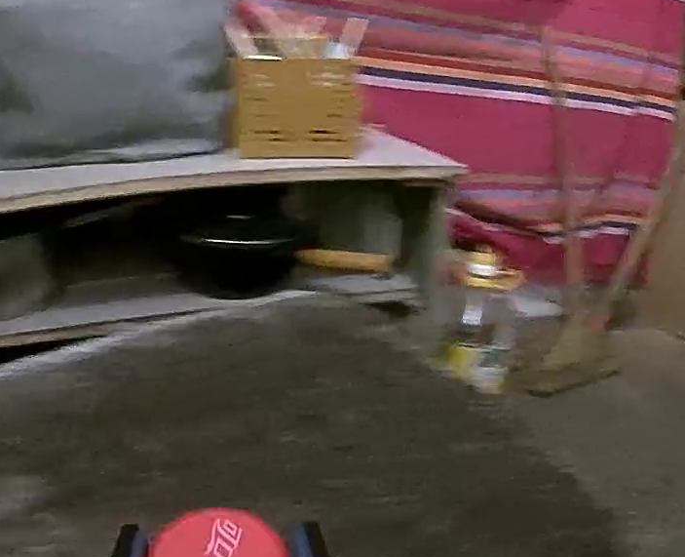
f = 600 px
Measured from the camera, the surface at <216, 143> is 30.5 inches away.
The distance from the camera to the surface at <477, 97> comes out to 48.6 inches.
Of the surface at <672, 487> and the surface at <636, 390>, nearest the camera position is the surface at <672, 487>.
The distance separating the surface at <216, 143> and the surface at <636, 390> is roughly 45.7 inches.
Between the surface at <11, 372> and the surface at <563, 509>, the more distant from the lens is the surface at <11, 372>.
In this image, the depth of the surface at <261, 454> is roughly 12.2 inches.
